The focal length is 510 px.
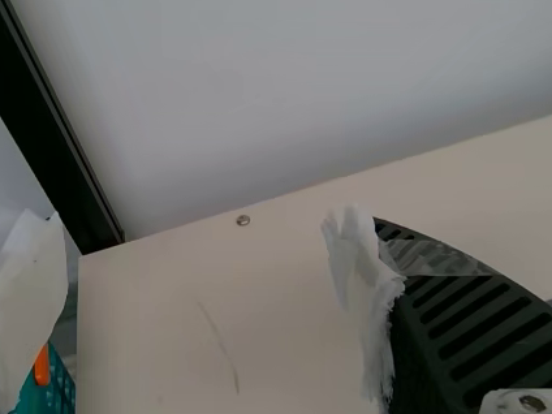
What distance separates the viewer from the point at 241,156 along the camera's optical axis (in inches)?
21.14

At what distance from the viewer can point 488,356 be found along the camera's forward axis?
8.4 centimetres

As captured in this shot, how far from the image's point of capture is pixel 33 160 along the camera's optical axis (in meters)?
0.433

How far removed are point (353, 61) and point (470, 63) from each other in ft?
0.415

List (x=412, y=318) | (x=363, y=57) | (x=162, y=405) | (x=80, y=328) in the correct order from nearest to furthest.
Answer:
(x=412, y=318) → (x=162, y=405) → (x=80, y=328) → (x=363, y=57)

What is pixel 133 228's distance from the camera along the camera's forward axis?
1.819 feet

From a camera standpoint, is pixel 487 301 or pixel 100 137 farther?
pixel 100 137

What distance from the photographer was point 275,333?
0.407 m

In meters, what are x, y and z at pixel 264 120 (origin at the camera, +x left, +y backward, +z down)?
(0.012, -0.519, -0.087)

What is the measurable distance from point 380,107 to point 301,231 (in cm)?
16.1

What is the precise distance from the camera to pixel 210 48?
46.2 centimetres

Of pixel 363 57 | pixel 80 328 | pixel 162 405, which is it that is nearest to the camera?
pixel 162 405

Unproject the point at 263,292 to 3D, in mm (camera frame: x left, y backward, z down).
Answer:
(11, -440, 74)

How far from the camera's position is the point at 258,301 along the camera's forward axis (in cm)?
43.3

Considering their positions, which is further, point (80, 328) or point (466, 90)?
point (466, 90)

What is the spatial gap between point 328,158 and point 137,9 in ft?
0.817

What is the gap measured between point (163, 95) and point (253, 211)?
143 millimetres

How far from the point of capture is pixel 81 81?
44.7 centimetres

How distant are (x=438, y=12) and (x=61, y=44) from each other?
34.4cm

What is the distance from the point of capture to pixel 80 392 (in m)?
0.389

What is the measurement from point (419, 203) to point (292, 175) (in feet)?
0.465

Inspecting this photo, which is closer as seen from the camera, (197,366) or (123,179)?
(197,366)

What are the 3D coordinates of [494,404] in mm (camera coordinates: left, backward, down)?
(-29, -69, 27)
